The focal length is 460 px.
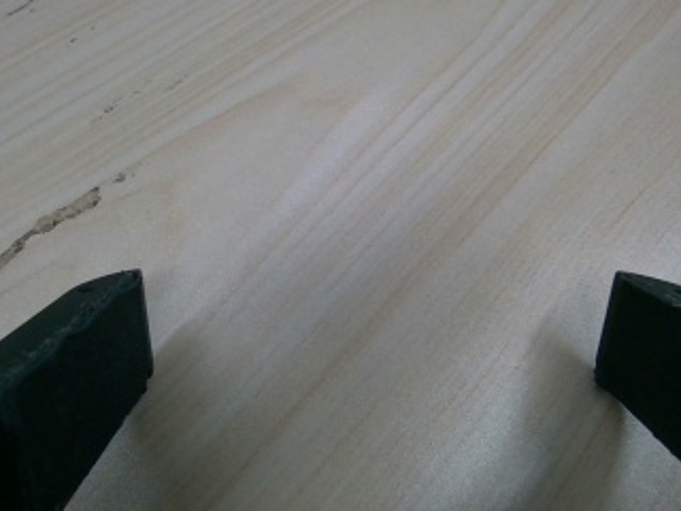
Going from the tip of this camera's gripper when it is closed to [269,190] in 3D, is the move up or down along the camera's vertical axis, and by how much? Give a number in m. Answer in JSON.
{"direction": "up", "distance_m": 0.025}

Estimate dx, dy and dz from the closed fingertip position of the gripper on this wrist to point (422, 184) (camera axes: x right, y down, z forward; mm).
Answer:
(14, -27, 11)

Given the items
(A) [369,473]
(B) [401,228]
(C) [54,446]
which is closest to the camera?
(C) [54,446]

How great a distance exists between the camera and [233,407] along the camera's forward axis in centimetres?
9.9

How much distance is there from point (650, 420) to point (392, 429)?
0.05 metres

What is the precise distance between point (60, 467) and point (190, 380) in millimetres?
41

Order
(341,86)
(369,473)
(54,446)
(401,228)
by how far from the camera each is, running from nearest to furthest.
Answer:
1. (54,446)
2. (369,473)
3. (401,228)
4. (341,86)

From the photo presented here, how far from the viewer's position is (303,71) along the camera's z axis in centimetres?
14.1

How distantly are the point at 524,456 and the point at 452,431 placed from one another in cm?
1.6

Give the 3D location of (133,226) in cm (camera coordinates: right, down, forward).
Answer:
(-5.3, -0.7, 11.7)

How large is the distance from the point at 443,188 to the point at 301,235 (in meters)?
0.04

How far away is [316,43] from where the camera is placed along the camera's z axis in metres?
0.15

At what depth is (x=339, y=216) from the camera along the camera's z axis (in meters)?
0.12

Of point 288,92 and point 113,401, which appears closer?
point 113,401

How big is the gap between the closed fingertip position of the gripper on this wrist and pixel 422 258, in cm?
1.4

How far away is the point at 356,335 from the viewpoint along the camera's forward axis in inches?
4.20

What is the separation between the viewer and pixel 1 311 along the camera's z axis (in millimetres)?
107

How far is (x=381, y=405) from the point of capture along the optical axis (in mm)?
100

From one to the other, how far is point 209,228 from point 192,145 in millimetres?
27

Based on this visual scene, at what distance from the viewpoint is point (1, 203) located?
119 millimetres

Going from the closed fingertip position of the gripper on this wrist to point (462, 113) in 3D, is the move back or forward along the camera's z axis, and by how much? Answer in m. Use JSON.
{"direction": "forward", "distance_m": 0.021}

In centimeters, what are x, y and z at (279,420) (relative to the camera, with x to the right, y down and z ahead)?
(-1.3, 3.5, 9.8)

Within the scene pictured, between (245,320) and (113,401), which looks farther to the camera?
(245,320)

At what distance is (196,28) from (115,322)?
0.11m

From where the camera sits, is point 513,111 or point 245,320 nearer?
point 245,320

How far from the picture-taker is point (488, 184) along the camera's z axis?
125 millimetres

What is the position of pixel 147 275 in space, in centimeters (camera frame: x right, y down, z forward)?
(-4.7, 0.5, 11.2)
